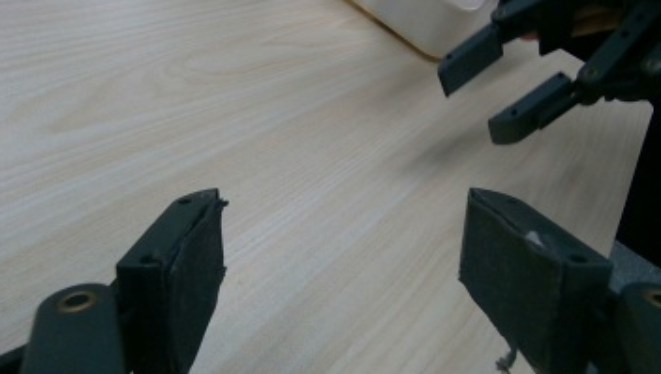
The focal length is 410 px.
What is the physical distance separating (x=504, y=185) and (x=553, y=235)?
0.688 feet

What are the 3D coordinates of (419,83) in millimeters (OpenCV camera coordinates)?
(71, -83, 331)

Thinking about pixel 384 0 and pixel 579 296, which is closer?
pixel 579 296

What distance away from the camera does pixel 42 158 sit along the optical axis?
0.173 meters

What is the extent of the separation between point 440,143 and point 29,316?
0.797ft

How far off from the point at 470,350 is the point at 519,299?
4.50 inches

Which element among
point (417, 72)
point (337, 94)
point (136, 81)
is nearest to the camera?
point (136, 81)

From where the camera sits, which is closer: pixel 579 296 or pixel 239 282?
pixel 579 296

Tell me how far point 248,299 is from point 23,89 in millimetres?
157

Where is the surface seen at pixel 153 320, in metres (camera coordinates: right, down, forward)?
(-0.030, 0.022, 0.067)

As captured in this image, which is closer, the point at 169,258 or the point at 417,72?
the point at 169,258

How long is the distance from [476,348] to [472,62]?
15.6cm

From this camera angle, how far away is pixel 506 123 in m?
0.205

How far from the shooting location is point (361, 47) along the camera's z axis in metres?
0.342

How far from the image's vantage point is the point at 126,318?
0.065m

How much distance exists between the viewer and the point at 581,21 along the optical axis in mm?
249

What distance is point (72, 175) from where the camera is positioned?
172 millimetres

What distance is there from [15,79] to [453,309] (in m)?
0.244

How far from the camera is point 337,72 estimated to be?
0.303 m

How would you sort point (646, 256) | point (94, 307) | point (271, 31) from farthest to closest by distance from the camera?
point (646, 256)
point (271, 31)
point (94, 307)

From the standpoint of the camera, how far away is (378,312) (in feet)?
0.580

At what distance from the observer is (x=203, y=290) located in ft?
0.277

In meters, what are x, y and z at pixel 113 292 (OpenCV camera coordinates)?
(-0.036, 0.018, 0.066)
